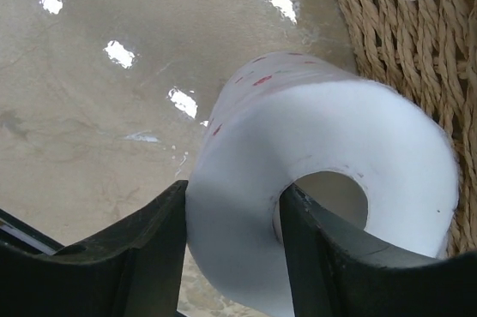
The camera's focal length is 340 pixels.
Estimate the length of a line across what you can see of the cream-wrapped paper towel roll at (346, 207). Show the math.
Actual size ≈ 10.6 cm
Opposite edges: (200, 150), (441, 245)
Size in pixels = √((441 - 200)² + (245 - 150)²) = 259 px
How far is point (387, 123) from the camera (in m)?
0.119
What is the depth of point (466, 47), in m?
0.113
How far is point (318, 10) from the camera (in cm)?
21.2
